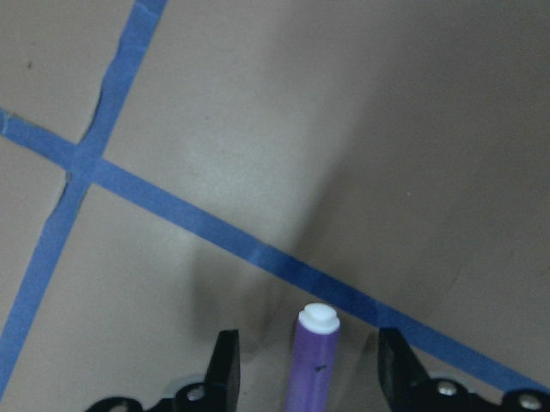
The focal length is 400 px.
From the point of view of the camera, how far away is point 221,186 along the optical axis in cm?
14.7

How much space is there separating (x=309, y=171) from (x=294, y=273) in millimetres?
40

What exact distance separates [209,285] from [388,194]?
3.01 inches

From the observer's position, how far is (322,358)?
145 millimetres

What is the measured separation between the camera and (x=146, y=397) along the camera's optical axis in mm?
168

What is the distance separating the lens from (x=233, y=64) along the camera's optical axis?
0.450 feet

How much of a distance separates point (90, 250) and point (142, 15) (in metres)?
0.09

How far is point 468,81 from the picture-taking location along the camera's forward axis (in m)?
0.13

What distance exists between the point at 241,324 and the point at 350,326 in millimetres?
43

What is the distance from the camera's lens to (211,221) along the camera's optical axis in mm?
150

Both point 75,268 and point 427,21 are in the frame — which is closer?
point 427,21

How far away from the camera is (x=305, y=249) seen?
0.15 metres

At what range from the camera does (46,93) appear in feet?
0.47

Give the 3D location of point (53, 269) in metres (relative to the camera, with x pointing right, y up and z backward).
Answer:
(-0.089, -0.026, -0.158)

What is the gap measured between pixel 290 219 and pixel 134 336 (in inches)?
3.17

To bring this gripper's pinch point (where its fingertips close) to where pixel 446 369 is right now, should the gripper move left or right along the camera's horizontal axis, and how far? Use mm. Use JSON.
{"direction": "right", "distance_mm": 55}

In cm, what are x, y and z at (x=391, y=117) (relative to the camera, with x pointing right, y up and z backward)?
(3.9, 3.1, -13.8)

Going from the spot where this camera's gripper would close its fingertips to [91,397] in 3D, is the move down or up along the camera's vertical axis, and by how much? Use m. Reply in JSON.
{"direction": "down", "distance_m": 0.024}

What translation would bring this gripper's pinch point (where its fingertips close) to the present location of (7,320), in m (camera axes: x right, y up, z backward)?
(-0.124, 0.011, -0.003)

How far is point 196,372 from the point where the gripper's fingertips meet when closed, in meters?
0.05

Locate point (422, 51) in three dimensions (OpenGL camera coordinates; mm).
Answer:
(48, 52, -133)

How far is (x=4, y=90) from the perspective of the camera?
0.470 ft

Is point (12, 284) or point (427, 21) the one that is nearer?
point (427, 21)

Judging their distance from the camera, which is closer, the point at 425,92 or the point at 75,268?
the point at 425,92
